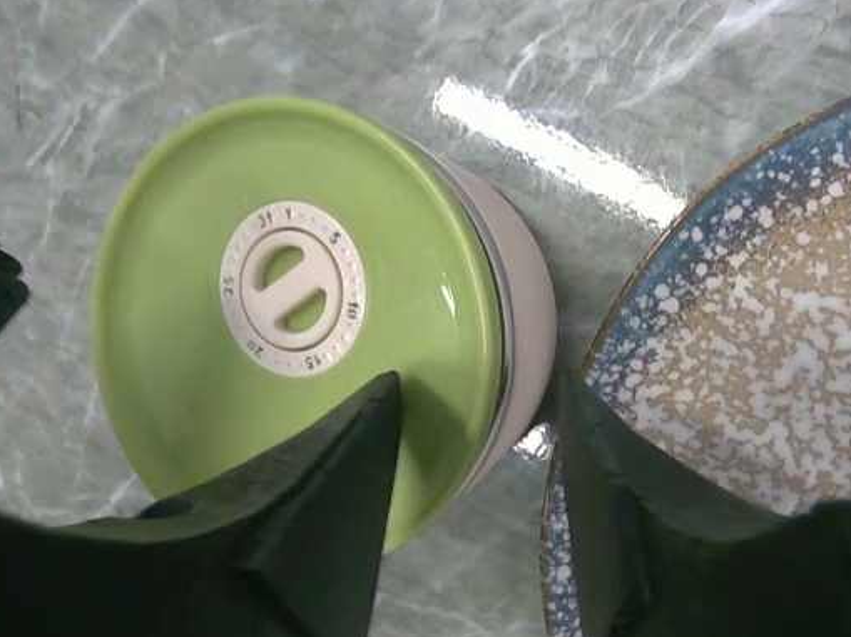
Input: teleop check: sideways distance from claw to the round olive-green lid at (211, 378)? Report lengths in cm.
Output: 6.9 cm to the left or so.
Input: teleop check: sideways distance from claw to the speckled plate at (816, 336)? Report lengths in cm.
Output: 9.4 cm to the right or so.
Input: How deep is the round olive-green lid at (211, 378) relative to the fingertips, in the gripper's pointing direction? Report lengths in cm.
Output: The round olive-green lid at (211, 378) is 1.2 cm ahead.
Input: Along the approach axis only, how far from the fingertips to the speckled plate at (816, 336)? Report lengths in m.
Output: About 0.030 m.
